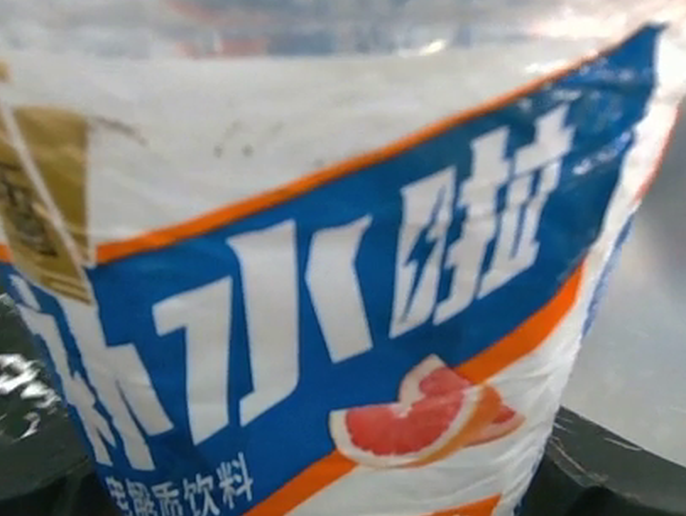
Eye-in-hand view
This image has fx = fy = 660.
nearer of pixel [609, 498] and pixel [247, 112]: pixel [247, 112]
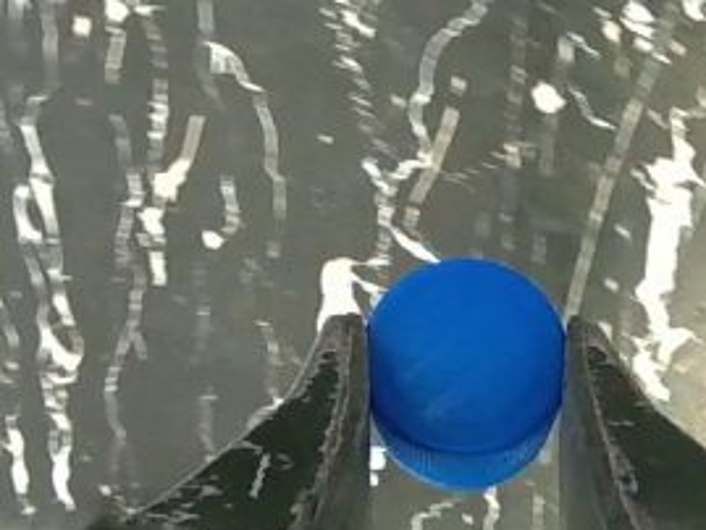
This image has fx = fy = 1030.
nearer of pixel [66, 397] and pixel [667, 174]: pixel [667, 174]
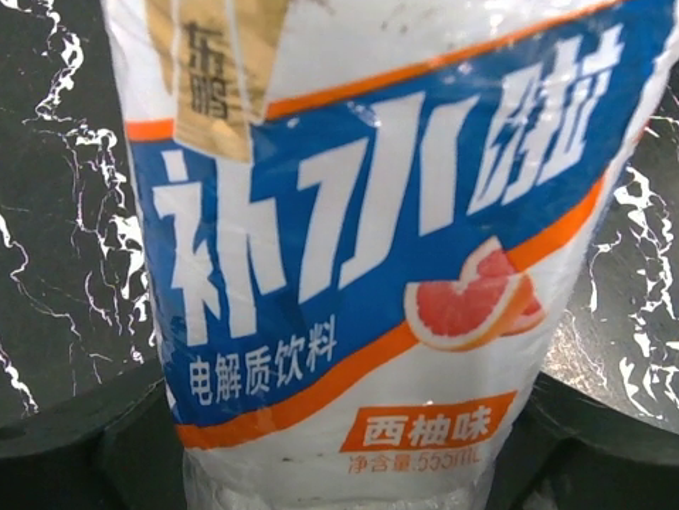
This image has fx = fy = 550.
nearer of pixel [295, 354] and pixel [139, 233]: pixel [295, 354]
